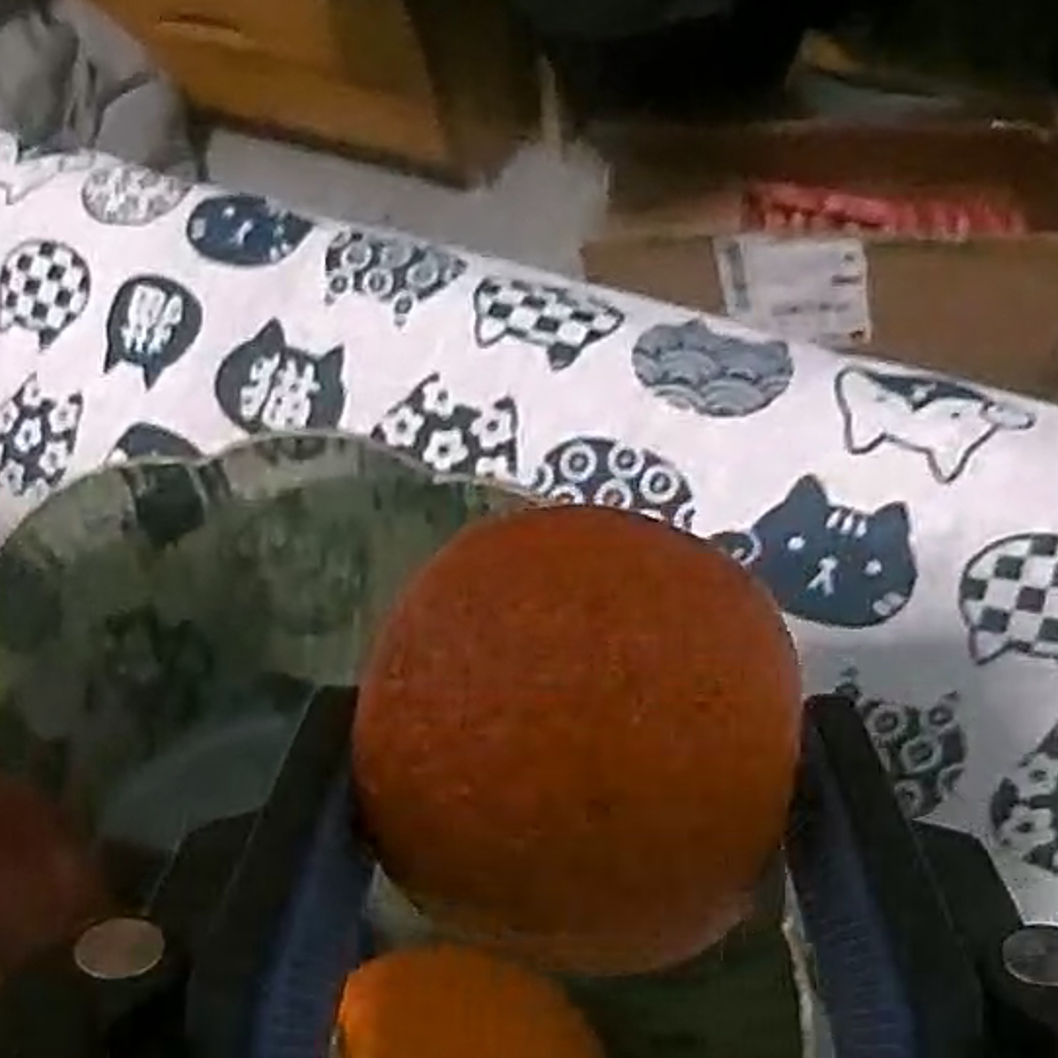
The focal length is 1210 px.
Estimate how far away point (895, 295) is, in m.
0.607
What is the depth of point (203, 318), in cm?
33.2
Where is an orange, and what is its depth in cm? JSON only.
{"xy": [581, 692], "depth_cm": 9.8}
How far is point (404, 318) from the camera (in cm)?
32.3
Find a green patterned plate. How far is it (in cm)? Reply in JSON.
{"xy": [168, 604], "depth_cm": 30.8}
